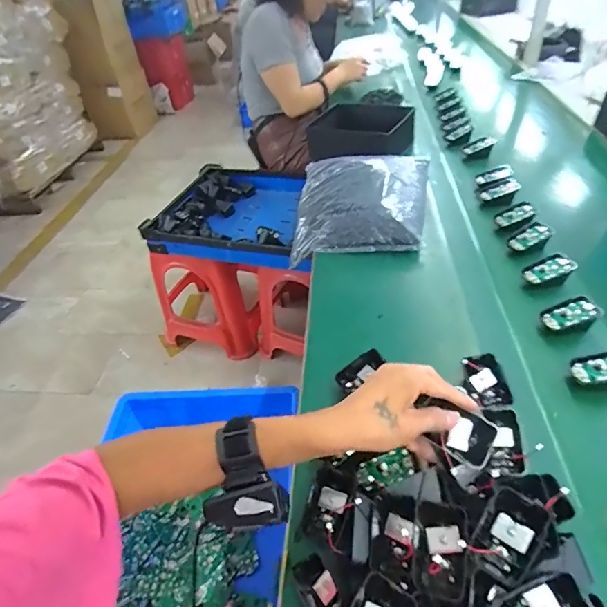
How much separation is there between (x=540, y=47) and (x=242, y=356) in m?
1.60

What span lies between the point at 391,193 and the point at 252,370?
95.0 centimetres

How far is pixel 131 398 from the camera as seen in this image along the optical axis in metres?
0.90

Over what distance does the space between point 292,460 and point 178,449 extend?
0.326 feet

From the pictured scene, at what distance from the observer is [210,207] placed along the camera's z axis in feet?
4.68

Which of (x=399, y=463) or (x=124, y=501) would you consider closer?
(x=124, y=501)

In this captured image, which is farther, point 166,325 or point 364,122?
point 166,325

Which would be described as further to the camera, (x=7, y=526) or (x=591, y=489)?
(x=591, y=489)

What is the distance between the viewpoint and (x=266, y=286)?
1440mm

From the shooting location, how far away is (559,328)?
59.6 cm

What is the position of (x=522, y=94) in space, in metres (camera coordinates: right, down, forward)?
(0.832, -0.796, 1.604)

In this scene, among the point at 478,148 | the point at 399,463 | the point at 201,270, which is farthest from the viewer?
the point at 201,270

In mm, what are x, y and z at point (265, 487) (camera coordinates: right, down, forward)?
(-32, 153, 351)

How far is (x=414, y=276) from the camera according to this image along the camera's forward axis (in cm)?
75.0

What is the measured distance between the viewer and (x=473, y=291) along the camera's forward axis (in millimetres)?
709

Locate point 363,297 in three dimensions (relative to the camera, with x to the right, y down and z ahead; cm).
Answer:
(10.3, -1.0, 72.9)

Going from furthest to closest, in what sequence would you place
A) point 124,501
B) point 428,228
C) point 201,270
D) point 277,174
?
point 277,174 > point 201,270 > point 428,228 > point 124,501

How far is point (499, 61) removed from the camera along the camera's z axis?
71.33 inches

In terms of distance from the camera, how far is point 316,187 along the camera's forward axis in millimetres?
918

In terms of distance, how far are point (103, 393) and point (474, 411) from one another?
150.5 cm

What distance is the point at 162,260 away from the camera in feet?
4.42

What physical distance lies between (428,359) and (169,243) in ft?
2.95

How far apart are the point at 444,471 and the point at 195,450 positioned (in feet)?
0.81
